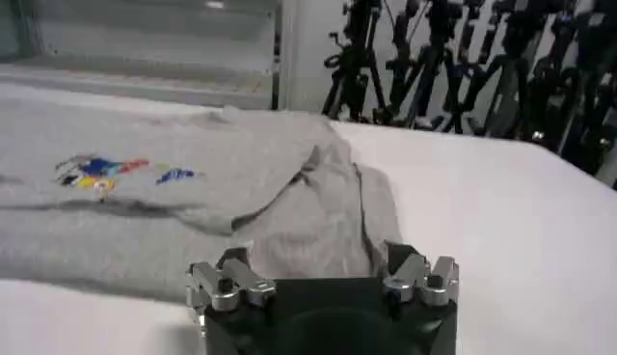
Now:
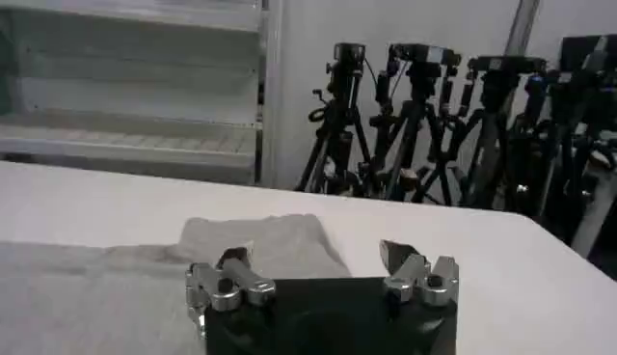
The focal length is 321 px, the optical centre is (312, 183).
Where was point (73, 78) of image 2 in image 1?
[90, 22]
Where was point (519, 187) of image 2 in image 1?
[535, 134]
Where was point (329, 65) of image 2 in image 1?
[346, 5]
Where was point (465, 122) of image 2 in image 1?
[484, 69]
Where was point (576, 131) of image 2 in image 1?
[602, 81]
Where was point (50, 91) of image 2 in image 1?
[68, 35]
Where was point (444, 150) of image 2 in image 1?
[461, 99]
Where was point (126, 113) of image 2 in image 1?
[143, 59]
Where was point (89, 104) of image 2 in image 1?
[106, 49]
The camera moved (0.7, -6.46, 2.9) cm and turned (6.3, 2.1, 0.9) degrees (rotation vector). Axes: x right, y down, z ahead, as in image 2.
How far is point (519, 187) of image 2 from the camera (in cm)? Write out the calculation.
Same point in image 1: (535, 134)
Lens distortion: small
Corrected for the turn = (535, 134) rotated by (-6.3, -2.1, -0.9) degrees = (515, 167)
Shift in y = 167 - 187 = -20 px
Pixels from centre = 167 - 183 = -16 px
Depth = (focal length * move down - pixels from centre * move ahead) / shift = (321 * (-6.46) - (-16) * 2.9) / (-20) = (-2073.66 - (-46.4)) / (-20) = -2027.26 / (-20) = 101.4 cm
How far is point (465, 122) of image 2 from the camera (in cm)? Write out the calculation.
Same point in image 1: (484, 69)
Lens distortion: small
Corrected for the turn = (484, 69) rotated by (-6.3, -2.1, -0.9) degrees = (463, 107)
Shift in y = 107 - 122 = -15 px
Pixels from centre = 107 - 183 = -76 px
Depth = (focal length * move down - pixels from centre * move ahead) / shift = (321 * (-6.46) - (-76) * 2.9) / (-15) = (-2073.66 - (-220.4)) / (-15) = -1853.26 / (-15) = 123.6 cm
